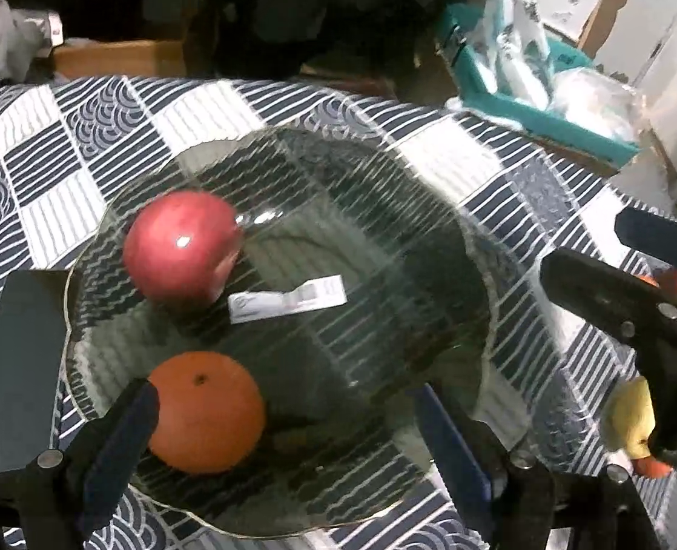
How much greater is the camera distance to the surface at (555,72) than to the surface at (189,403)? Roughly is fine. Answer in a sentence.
The surface at (555,72) is farther by 304 millimetres.
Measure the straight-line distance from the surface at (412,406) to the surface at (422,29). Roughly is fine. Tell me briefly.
About 550 millimetres.
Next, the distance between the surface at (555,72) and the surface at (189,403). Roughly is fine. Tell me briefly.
About 645 millimetres, straight-line.
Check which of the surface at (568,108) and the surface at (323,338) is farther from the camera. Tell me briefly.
The surface at (568,108), by depth.
